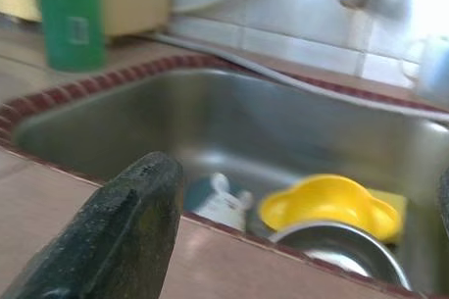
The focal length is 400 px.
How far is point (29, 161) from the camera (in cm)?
25.9
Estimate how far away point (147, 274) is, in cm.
7.6
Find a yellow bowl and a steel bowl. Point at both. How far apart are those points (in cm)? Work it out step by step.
Yellow bowl: at (324, 196), depth ≈ 46.1 cm
Steel bowl: at (337, 243), depth ≈ 39.1 cm
Difference in the image plane ≈ 3.9 cm
Depth difference = 46.1 − 39.1 = 7.0 cm
Straight-line distance = √(difference in the image plane² + depth difference²) = √(3.9² + 7.0²) = 8.0 cm
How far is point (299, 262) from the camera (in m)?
0.203
